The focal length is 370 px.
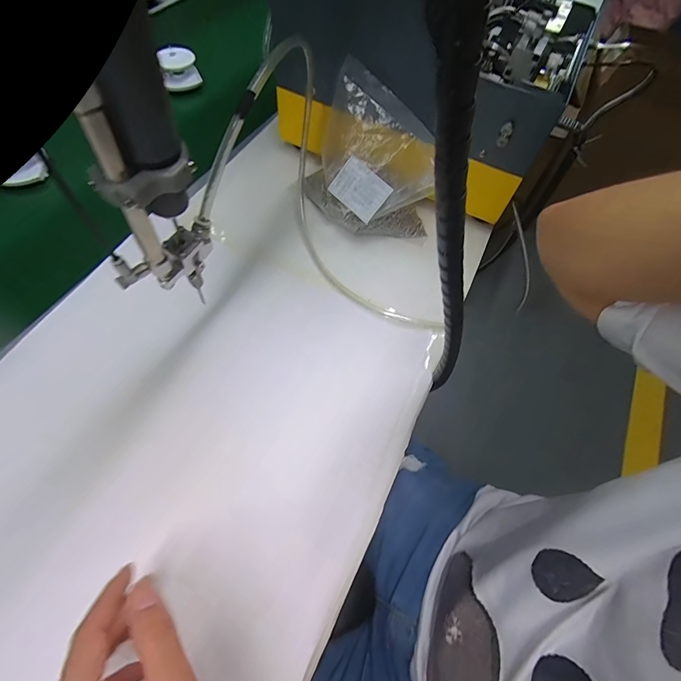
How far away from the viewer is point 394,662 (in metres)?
0.377

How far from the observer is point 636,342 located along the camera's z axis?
0.262 meters

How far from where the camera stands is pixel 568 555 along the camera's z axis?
0.261 m

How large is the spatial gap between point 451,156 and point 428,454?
44.4 centimetres

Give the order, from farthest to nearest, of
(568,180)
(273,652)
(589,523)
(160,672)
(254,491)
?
(568,180)
(254,491)
(273,652)
(589,523)
(160,672)

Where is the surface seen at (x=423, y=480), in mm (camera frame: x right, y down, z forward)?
(107, 181, 479)

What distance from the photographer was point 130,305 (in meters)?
0.424

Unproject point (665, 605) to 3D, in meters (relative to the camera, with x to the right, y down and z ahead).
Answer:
(0.188, 0.154, 0.215)

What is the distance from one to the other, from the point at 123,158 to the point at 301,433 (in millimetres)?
337

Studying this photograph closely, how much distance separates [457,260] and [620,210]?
0.126 metres

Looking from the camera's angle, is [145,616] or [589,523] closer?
[145,616]

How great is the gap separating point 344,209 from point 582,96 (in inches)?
42.35

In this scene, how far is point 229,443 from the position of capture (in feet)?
1.436

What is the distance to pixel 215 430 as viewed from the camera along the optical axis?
1.441 ft

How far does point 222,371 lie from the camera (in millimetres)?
454

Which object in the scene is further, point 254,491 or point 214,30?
point 214,30

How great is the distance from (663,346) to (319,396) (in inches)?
12.75

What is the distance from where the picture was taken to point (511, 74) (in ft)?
1.317

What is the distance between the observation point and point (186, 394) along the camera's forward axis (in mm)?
440

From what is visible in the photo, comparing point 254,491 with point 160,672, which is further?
point 254,491

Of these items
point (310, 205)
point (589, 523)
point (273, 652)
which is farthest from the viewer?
point (310, 205)

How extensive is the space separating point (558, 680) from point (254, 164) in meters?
0.646

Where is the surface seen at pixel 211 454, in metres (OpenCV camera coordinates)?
(-0.149, 0.131, 0.429)
